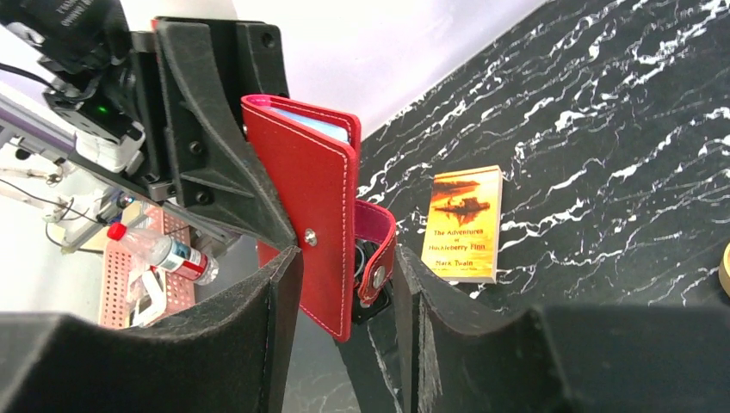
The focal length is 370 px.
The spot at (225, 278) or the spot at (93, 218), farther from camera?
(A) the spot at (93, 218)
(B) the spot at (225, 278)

(A)

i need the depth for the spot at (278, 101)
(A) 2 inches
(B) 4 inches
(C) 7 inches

(C)

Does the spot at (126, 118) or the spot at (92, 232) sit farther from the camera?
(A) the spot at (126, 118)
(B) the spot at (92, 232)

(B)

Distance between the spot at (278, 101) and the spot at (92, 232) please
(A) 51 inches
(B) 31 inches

(A)

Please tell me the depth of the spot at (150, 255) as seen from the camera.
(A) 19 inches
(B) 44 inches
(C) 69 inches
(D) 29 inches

(D)

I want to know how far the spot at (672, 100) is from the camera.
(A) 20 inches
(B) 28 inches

(A)

